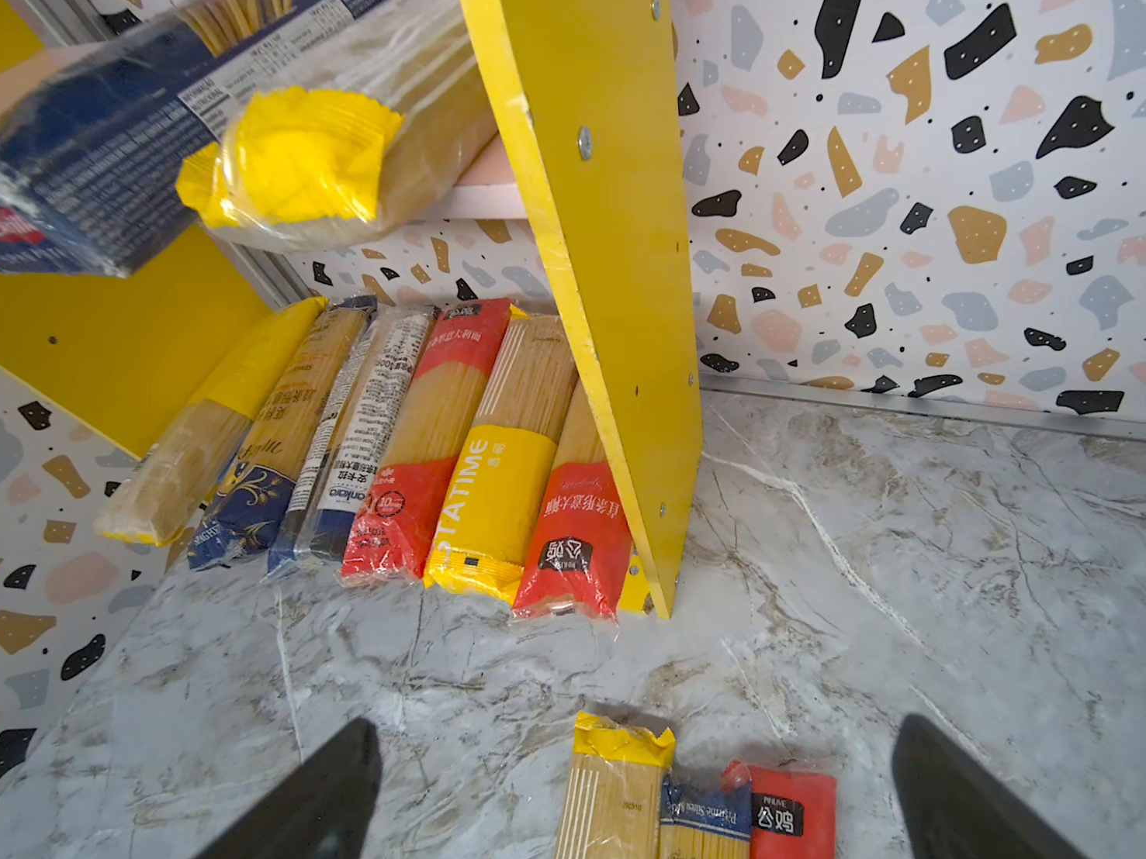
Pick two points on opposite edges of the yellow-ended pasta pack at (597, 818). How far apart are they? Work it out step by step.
Actual size ≈ 7.5 cm
Opposite edges: (562, 813), (658, 829)
Apparent size = √((658 - 562)² + (829 - 813)²) = 97 px
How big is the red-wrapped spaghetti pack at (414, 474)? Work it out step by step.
Actual size ≈ 26.8 cm
Opposite edges: (377, 578), (476, 300)
Apparent size = √((476 - 377)² + (578 - 300)²) = 295 px
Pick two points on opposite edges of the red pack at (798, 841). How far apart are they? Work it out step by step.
Actual size ≈ 5.9 cm
Opposite edges: (751, 841), (834, 841)
Apparent size = 834 - 751 = 83 px
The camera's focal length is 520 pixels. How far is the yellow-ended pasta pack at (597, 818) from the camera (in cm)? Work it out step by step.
Distance from the camera = focal length · actual size / apparent size = 520 · 7.5 / 97 = 40.2 cm
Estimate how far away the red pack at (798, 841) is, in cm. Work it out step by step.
Distance from the camera = focal length · actual size / apparent size = 520 · 5.9 / 83 = 37.0 cm
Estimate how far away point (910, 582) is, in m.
0.489
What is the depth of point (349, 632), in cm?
54.6
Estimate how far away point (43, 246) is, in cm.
17.5
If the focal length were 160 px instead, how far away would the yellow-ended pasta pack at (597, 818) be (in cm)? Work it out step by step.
Distance from the camera = focal length · actual size / apparent size = 160 · 7.5 / 97 = 12.4 cm
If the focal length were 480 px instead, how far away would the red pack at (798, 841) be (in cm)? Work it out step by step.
Distance from the camera = focal length · actual size / apparent size = 480 · 5.9 / 83 = 34.1 cm
